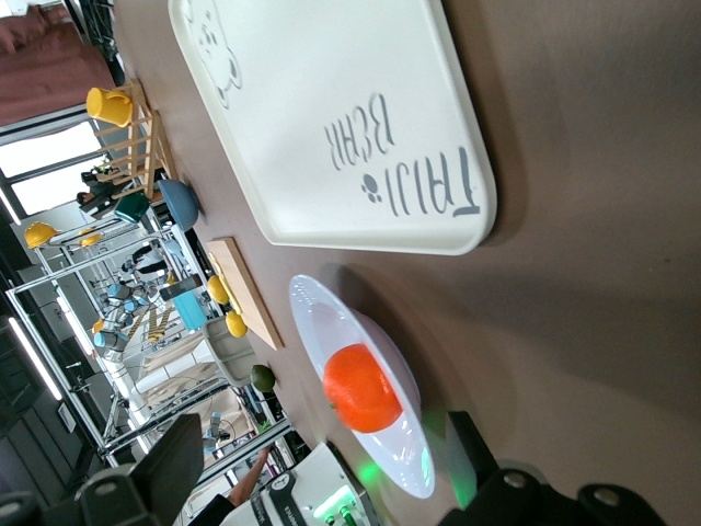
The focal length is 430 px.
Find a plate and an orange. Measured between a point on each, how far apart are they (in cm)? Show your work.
Plate: at (330, 326), depth ~ 42.3 cm
Orange: at (362, 395), depth ~ 33.2 cm
Offset across the image ~ 5.1 cm
Depth offset = 42.3 - 33.2 = 9.1 cm
Distance = sqrt(offset across the image**2 + depth offset**2) = sqrt(5.1**2 + 9.1**2) = 10.4 cm
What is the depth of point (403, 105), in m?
0.202
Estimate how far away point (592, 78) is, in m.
0.128
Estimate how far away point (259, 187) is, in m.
0.468
